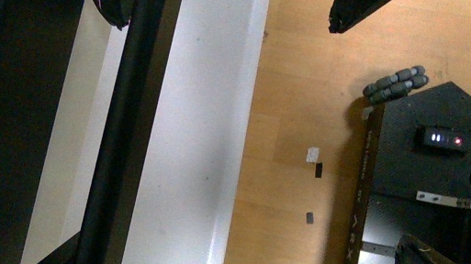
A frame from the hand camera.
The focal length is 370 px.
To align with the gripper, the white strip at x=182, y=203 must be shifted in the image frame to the right.
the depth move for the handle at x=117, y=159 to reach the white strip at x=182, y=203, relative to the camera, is farther
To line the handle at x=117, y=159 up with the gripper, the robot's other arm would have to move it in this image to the right.
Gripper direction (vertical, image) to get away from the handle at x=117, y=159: down.
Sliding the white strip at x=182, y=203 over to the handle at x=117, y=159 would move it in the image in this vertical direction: up.
